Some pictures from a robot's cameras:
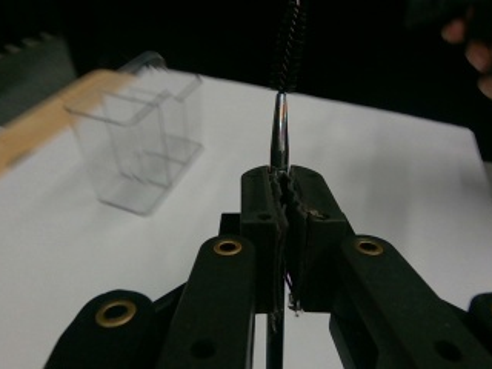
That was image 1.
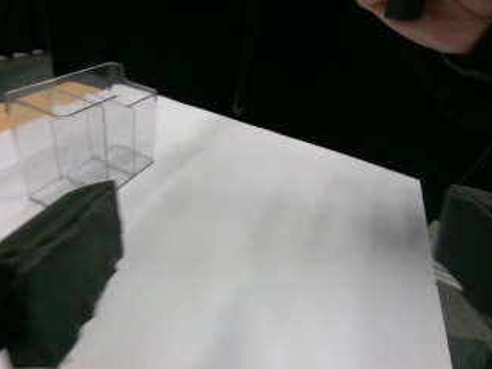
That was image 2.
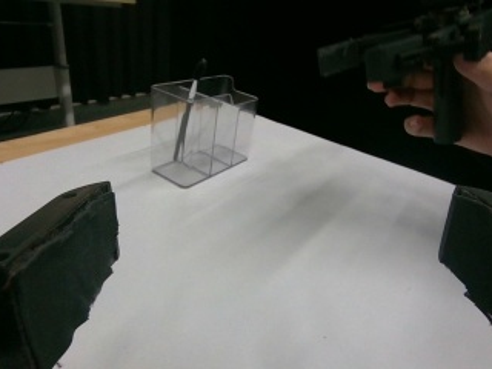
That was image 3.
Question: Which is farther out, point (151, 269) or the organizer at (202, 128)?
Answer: organizer at (202, 128)

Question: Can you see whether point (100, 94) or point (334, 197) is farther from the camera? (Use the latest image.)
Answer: point (100, 94)

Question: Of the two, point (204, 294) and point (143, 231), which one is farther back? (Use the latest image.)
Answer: point (143, 231)

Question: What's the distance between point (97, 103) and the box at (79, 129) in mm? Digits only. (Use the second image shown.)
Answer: 26

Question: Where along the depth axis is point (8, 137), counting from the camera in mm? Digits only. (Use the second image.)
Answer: 383

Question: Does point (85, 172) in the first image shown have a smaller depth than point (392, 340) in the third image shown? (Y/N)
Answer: N

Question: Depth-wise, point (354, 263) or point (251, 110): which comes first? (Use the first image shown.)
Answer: point (354, 263)

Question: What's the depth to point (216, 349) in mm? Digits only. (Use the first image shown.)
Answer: 48

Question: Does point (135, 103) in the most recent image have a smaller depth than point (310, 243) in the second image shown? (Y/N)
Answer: N

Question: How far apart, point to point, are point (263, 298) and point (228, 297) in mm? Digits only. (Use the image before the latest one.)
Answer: 29

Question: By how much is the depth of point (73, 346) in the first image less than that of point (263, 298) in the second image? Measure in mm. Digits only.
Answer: 220

